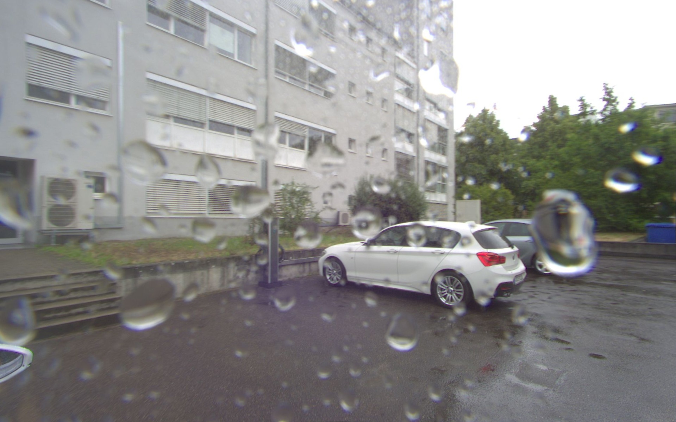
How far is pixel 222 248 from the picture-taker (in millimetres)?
8420

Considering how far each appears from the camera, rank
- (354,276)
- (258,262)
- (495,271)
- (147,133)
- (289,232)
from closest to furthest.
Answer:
(495,271), (354,276), (258,262), (147,133), (289,232)

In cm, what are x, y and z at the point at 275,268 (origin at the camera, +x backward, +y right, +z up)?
(-748, -135, -106)

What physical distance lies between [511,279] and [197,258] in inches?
223

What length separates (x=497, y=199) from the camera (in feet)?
78.1

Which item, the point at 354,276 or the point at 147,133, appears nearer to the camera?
the point at 354,276

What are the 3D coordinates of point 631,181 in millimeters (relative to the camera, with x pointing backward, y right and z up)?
(-19209, 16256, 1933)

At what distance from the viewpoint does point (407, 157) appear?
2457 centimetres

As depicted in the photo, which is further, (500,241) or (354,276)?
(354,276)

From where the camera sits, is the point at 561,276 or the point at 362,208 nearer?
the point at 561,276

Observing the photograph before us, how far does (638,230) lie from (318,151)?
17.9m

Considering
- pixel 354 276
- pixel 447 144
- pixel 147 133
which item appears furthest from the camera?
pixel 447 144

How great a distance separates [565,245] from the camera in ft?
29.9

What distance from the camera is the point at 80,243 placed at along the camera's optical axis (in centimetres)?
888

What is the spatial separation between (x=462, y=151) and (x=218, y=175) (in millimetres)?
32623

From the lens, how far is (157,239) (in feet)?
34.5

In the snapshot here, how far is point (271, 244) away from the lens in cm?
738

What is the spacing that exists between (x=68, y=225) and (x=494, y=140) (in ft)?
122

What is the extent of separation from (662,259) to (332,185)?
13.3 m

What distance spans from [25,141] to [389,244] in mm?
9518

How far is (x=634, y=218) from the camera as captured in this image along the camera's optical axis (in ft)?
62.5

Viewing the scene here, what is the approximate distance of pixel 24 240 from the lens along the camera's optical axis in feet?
32.9

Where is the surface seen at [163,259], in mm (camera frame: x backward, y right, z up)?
(-6694, -3396, -781)
